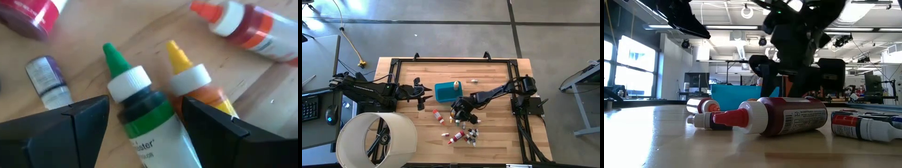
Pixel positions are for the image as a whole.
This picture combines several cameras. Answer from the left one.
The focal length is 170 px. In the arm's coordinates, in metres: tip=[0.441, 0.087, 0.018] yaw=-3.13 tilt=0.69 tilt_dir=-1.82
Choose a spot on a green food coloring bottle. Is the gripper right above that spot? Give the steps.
Green food coloring bottle: pixel (144, 112)
Where the gripper would land: (147, 101)
Gap right in the picture ≈ -0.005 m
Gap up in the picture ≈ -0.008 m
Picture right, in the arm's axes = (cos(yaw), sin(yaw)) = (cos(-3.13), sin(-3.13)) = (-1.000, -0.012)
Picture up, in the arm's axes = (-sin(yaw), cos(yaw)) = (0.012, -1.000)
Move = gap right · picture right + gap up · picture up = -0.005 · (-1.000, -0.012) + (-0.008) · (0.012, -1.000) = (0.005, 0.008) m
New position = tip + move = (0.441, 0.087) + (0.005, 0.008) = (0.446, 0.095) m
Length of the move = √(0.005² + 0.008²) = 0.009 m
Lined up (within 0.02 m)? 0.009 < 0.02, so yes
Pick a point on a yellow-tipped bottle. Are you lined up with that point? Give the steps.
Yellow-tipped bottle: pixel (200, 89)
Where the gripper would land: (147, 101)
Gap right in the picture ≈ 0.033 m
Gap up in the picture ≈ 0.008 m
Picture right, in the arm's axes = (cos(yaw), sin(yaw)) = (cos(-3.13), sin(-3.13)) = (-1.000, -0.012)
Picture up, in the arm's axes = (-sin(yaw), cos(yaw)) = (0.012, -1.000)
Move = gap right · picture right + gap up · picture up = 0.033 · (-1.000, -0.012) + 0.008 · (0.012, -1.000) = (-0.033, -0.008) m
New position = tip + move = (0.441, 0.087) + (-0.033, -0.008) = (0.408, 0.079) m
Length of the move = √((-0.033)² + (-0.008)²) = 0.034 m
Lined up (within 0.02 m)? 0.034 ≥ 0.02, so no
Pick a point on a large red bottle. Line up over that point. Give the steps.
Large red bottle: pixel (34, 1)
Where the gripper would land: (147, 101)
Gap right in the picture ≈ -0.073 m
Gap up in the picture ≈ 0.057 m
Picture right, in the arm's axes = (cos(yaw), sin(yaw)) = (cos(-3.13), sin(-3.13)) = (-1.000, -0.012)
Picture up, in the arm's axes = (-sin(yaw), cos(yaw)) = (0.012, -1.000)
Move = gap right · picture right + gap up · picture up = -0.073 · (-1.000, -0.012) + 0.057 · (0.012, -1.000) = (0.074, -0.056) m
New position = tip + move = (0.441, 0.087) + (0.074, -0.056) = (0.515, 0.031) m
Length of the move = √(0.074² + (-0.056)²) = 0.093 m
Lined up to begin with (within 0.02 m)? 0.093 ≥ 0.02, so no
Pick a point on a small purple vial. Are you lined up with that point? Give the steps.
Small purple vial: pixel (47, 78)
Where the gripper would land: (147, 101)
Gap right in the picture ≈ -0.063 m
Gap up in the picture ≈ 0.013 m
Picture right, in the arm's axes = (cos(yaw), sin(yaw)) = (cos(-3.13), sin(-3.13)) = (-1.000, -0.012)
Picture up, in the arm's axes = (-sin(yaw), cos(yaw)) = (0.012, -1.000)
Move = gap right · picture right + gap up · picture up = -0.063 · (-1.000, -0.012) + 0.013 · (0.012, -1.000) = (0.063, -0.012) m
New position = tip + move = (0.441, 0.087) + (0.063, -0.012) = (0.504, 0.075) m
Length of the move = √(0.063² + (-0.012)²) = 0.064 m
Lined up (within 0.02 m)? 0.064 ≥ 0.02, so no
